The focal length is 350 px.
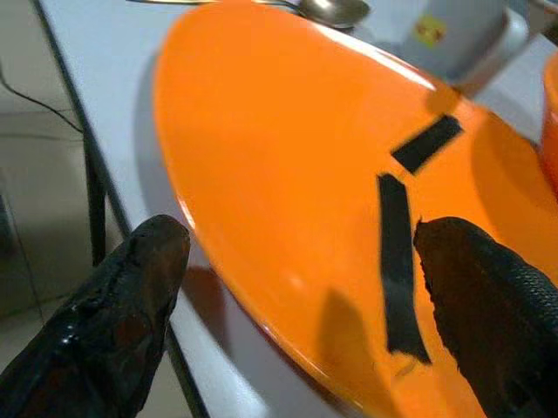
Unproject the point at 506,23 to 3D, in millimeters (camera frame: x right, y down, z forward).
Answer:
(146, -117, 227)

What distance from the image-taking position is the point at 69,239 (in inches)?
33.19

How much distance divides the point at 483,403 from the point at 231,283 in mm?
66

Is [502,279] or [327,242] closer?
[502,279]

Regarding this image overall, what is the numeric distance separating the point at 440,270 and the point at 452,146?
0.538 ft

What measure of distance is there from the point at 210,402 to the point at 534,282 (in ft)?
0.29

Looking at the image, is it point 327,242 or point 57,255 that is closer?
point 327,242

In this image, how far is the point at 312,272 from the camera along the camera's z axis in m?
0.13

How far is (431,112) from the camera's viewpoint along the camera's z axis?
241mm

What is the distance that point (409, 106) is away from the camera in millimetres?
236

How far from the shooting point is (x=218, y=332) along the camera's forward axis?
0.365 ft

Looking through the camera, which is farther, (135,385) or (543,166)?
(543,166)

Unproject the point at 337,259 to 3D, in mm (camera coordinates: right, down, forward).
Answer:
(23, 21, 136)

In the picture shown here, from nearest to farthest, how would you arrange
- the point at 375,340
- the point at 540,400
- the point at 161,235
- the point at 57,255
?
the point at 540,400 < the point at 161,235 < the point at 375,340 < the point at 57,255

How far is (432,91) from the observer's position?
0.25 metres

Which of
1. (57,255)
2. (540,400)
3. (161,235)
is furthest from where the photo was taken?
(57,255)

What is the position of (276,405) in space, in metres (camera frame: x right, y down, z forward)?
(-0.001, 0.060, 0.105)

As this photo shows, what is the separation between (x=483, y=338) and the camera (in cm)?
7.3

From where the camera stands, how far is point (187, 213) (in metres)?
0.11

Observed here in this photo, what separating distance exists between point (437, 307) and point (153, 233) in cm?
7.5

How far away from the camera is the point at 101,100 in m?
0.16

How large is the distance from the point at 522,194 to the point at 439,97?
87 mm
